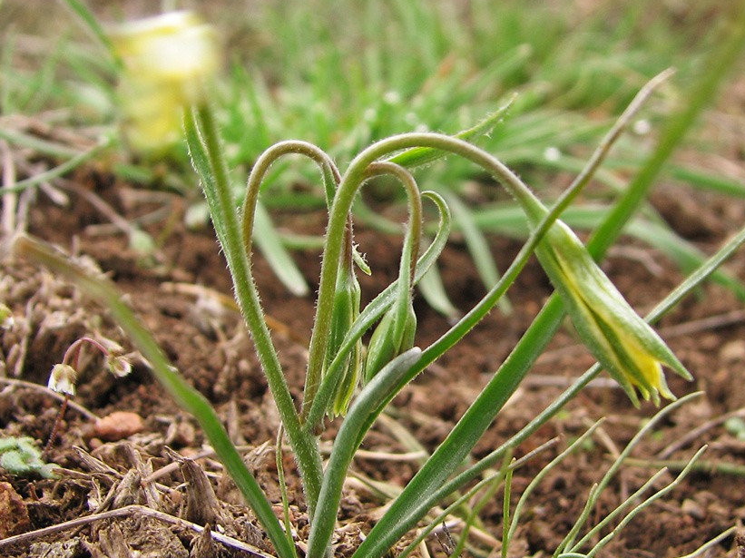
### how far away is the green stem at (255, 310) from the camera in this shot
A rough figure will do.
around 103 mm

### Need depth of the tiny white flowering plant at (71, 373) from the camera. A rough figure will do.
around 122 mm

### What's the depth to the small green seedling at (19, 456)? A rough figure will do.
around 124 mm

